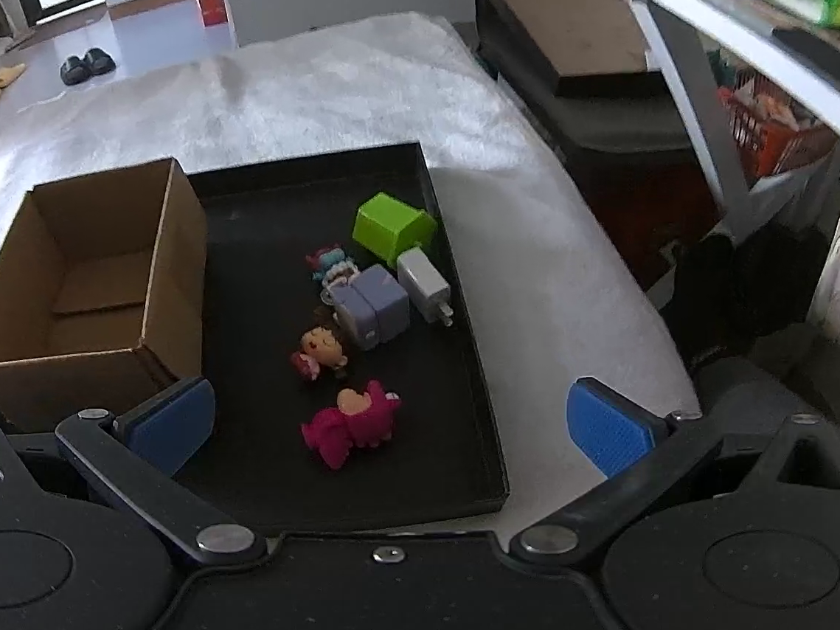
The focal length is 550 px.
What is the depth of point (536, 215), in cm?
47.0
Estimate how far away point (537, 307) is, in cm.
40.1
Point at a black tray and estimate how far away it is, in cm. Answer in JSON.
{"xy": [273, 212], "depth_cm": 50.4}
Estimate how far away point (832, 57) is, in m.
0.23
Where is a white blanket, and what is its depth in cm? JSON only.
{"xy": [556, 306], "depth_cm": 39.9}
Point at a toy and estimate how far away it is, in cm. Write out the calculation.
Pixel: (388, 226)
Opposite edges: (362, 205), (418, 247)
Apparent span = sqrt((418 - 362)^2 + (247 - 205)^2) = 70 px
Actual span ≈ 5.5 cm
Depth = focal length * actual span / apparent span = 550 * 5.5 / 70 = 43.2 cm
